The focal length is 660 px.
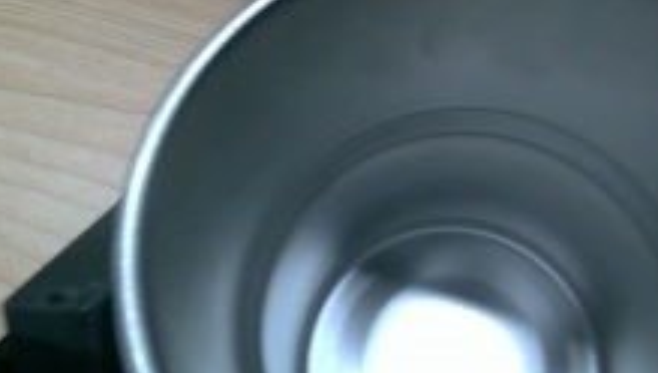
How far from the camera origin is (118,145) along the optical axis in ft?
0.57

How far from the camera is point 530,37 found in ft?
0.26

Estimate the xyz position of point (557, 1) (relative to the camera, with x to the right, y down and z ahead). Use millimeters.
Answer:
(27, -22, 75)

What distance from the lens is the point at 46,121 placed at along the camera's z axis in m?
0.18

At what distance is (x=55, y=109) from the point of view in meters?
0.18

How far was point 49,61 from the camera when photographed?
0.612ft

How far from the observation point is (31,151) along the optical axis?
17.5 cm

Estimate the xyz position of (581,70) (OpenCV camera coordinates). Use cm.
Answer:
(3.2, -1.5, 8.0)

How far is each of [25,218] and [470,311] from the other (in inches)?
4.31

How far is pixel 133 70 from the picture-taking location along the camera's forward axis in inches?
7.20

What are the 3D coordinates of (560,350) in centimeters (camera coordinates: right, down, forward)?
(4.0, 2.8, 10.9)

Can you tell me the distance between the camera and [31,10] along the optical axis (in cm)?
19.6

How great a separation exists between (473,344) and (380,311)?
0.02 metres

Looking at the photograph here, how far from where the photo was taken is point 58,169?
172 millimetres
